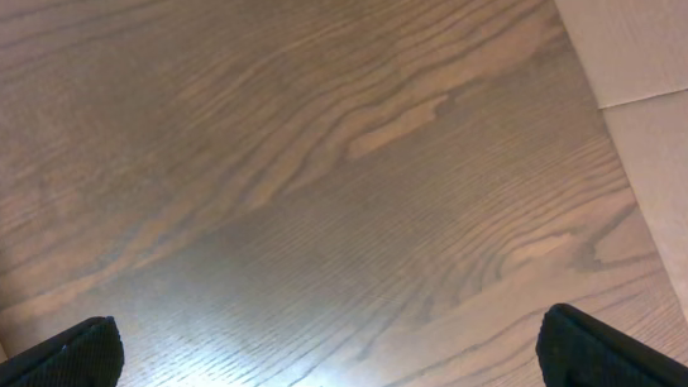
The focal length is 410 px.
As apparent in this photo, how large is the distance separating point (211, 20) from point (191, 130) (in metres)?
0.10

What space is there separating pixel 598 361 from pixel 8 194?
1.364 feet

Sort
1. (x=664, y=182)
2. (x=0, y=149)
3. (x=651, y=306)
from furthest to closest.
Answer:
(x=651, y=306), (x=664, y=182), (x=0, y=149)

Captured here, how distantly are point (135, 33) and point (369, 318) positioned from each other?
1.115 ft

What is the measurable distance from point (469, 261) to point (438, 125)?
141mm

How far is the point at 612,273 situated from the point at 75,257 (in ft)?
1.79

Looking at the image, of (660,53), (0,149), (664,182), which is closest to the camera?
(0,149)

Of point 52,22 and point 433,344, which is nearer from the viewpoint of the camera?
point 52,22

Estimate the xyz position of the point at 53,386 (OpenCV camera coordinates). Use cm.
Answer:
(-5.2, 3.4, 6.9)

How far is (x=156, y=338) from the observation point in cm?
35.6

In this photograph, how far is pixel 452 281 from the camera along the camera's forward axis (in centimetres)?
42.3

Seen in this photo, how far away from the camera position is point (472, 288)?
428mm

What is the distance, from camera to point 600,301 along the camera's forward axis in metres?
0.47

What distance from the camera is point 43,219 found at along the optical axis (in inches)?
13.12

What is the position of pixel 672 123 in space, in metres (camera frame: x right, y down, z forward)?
(0.315, -0.067, 0.414)

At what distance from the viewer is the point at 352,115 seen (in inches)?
15.61

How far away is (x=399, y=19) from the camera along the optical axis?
0.41 m

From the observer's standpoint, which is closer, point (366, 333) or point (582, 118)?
point (366, 333)

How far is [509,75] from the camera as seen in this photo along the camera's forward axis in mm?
435

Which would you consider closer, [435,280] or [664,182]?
[435,280]

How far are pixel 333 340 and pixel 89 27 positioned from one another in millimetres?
359

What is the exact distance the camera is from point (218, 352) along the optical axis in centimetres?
36.9

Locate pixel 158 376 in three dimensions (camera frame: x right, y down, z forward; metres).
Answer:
(-0.167, 0.165, 0.356)
